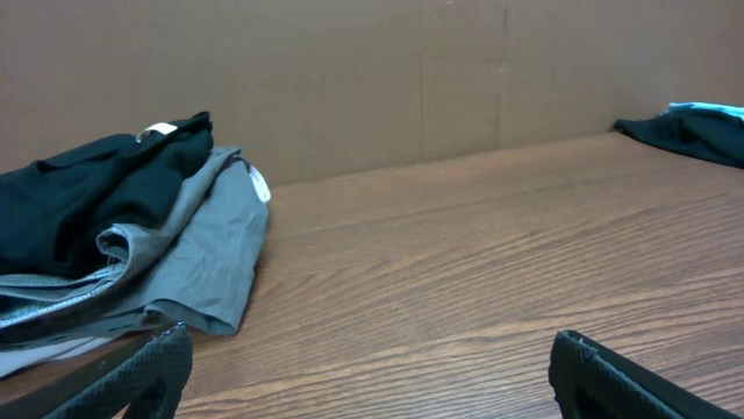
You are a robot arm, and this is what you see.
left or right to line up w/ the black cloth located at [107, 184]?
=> From what I can see, left.
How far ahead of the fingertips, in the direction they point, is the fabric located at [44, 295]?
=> About 14.9cm along the axis.
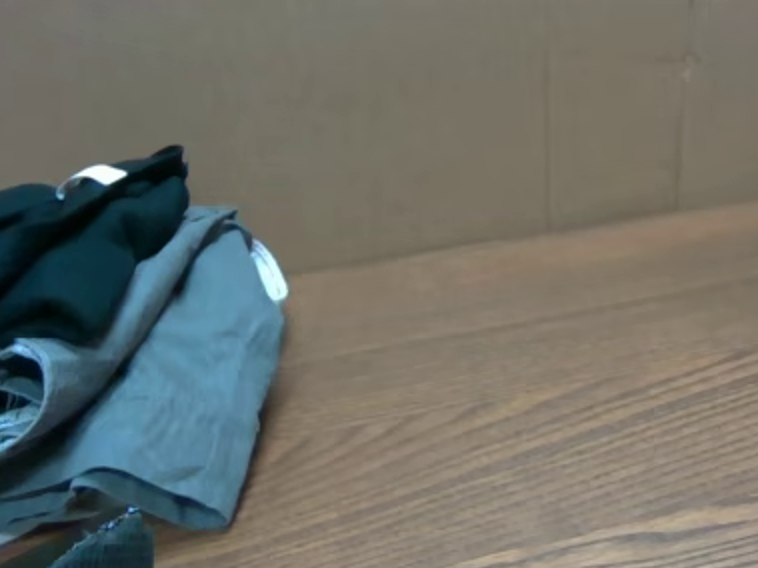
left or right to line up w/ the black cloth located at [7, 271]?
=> From what I can see, left.
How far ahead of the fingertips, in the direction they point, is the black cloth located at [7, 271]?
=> About 20.2cm along the axis.
